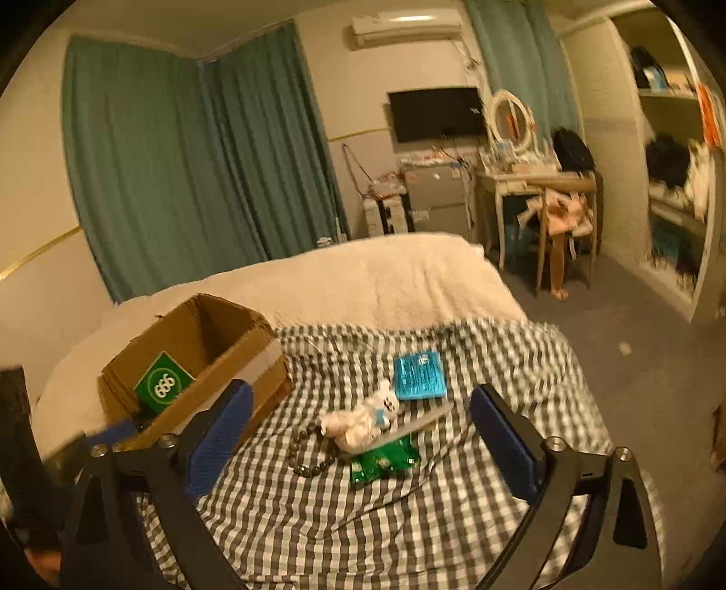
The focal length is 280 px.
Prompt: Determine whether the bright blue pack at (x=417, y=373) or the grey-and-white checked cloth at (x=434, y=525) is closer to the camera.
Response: the grey-and-white checked cloth

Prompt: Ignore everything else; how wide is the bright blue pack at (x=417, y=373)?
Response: 7.1 cm, roughly.

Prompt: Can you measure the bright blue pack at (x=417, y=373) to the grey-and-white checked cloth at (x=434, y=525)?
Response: I'd say 22.1 cm.

